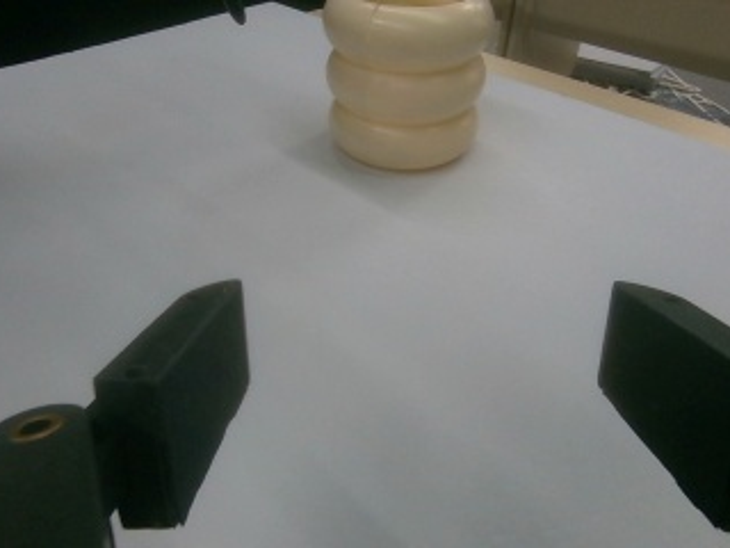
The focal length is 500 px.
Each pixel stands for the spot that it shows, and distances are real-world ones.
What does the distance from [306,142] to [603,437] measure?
26.5 centimetres

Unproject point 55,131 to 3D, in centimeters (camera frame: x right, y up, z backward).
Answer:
(-22.5, 10.4, -36.5)

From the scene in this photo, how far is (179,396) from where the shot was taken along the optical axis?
0.073m

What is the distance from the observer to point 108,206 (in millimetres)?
300

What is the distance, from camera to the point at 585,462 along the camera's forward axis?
0.182 meters

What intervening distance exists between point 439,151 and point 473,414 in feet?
0.584

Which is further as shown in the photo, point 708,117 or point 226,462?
point 708,117

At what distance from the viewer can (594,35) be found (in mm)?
1444

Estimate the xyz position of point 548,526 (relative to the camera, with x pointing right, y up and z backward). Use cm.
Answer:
(6.2, -8.6, -16.6)

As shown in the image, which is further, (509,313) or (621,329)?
(509,313)

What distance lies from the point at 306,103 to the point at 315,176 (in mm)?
110

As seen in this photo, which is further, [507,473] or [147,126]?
[147,126]

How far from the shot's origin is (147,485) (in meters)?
0.070

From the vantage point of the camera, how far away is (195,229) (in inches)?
11.17

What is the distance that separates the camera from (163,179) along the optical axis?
1.053 ft

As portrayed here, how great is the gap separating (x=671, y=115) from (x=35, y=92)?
0.552m

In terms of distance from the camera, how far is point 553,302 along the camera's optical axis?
24.2 centimetres

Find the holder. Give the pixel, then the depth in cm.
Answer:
[407,87], 28.5 cm
